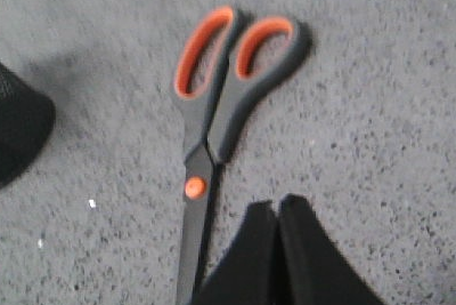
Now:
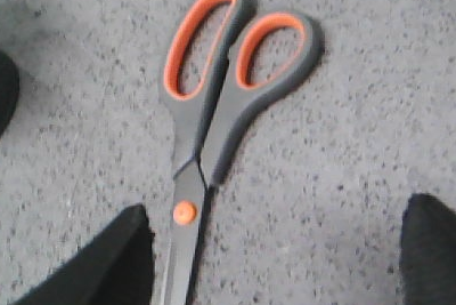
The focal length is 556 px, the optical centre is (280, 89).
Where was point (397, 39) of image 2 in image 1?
[373, 24]
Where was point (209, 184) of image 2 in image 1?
[216, 161]
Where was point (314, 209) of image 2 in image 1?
[311, 168]
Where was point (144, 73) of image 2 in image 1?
[159, 90]
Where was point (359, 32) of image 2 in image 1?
[341, 25]
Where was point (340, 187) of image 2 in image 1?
[333, 146]
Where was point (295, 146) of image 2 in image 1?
[292, 121]
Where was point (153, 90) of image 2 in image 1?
[166, 101]
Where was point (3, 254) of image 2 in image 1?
[34, 256]
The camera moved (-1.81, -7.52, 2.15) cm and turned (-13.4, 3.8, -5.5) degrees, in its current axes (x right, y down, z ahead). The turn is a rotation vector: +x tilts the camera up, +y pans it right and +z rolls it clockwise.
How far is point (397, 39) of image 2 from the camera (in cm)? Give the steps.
Same point in image 1: (373, 24)
Lens distortion: small
With the camera's turn undone = (373, 24) rotated by (13.4, -3.8, 5.5) degrees = (352, -105)
Parallax in y = -105 - 39 = -144 px
Pixels from centre = -105 - 89 = -194 px
Depth = (focal length × move down - pixels from centre × move ahead) / parallax = (556 × (-7.52) - (-194) × 2.15) / (-144) = (-4181.12 - (-417.1)) / (-144) = -3764.02 / (-144) = 26.1 cm
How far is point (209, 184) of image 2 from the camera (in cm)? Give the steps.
Same point in image 1: (216, 161)
Lens distortion: small
With the camera's turn undone = (216, 161) rotated by (13.4, -3.8, 5.5) degrees = (178, 22)
Parallax in y = 22 - 184 = -162 px
Pixels from centre = 22 - 89 = -67 px
Depth = (focal length × move down - pixels from centre × move ahead) / parallax = (556 × (-7.52) - (-67) × 2.15) / (-162) = (-4181.12 - (-144.05)) / (-162) = -4037.07 / (-162) = 24.9 cm
